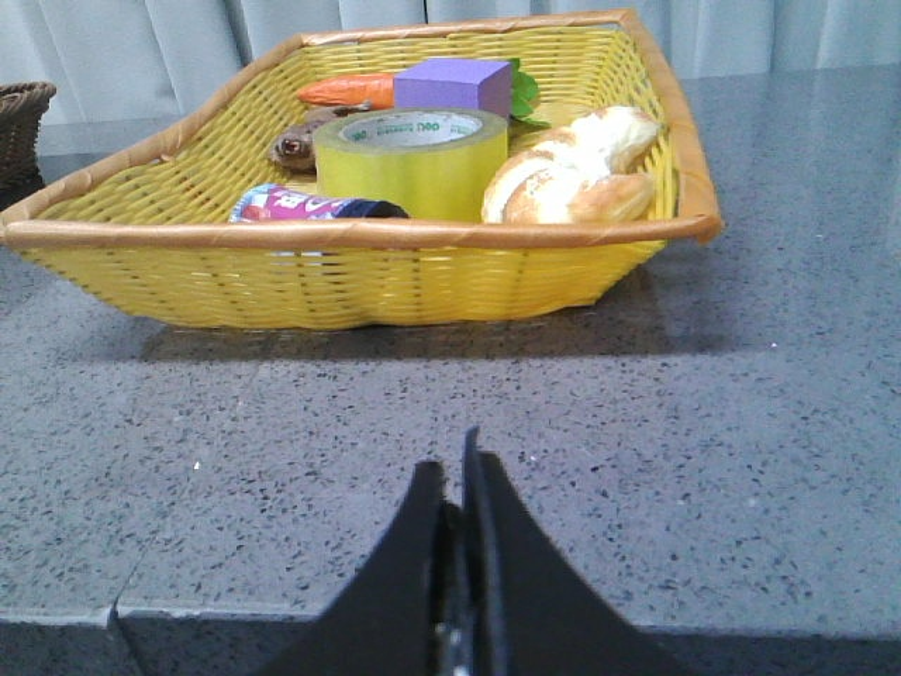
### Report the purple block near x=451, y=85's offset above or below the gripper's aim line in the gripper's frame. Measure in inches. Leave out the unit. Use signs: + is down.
-2.2

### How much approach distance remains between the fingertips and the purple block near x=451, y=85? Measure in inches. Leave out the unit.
14.2

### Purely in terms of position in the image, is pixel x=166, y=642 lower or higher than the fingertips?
lower

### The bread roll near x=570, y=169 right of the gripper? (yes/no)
yes

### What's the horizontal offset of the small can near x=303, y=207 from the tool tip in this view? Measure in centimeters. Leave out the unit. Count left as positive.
6.8

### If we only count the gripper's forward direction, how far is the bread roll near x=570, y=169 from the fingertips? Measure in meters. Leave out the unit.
0.210

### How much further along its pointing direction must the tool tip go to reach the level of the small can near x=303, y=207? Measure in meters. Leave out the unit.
0.208

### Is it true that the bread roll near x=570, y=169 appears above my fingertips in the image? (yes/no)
yes

